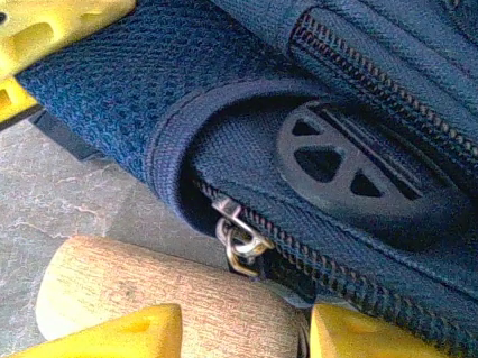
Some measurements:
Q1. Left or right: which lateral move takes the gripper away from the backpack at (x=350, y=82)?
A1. Left

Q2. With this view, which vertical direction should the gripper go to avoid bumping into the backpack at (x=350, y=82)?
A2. Down

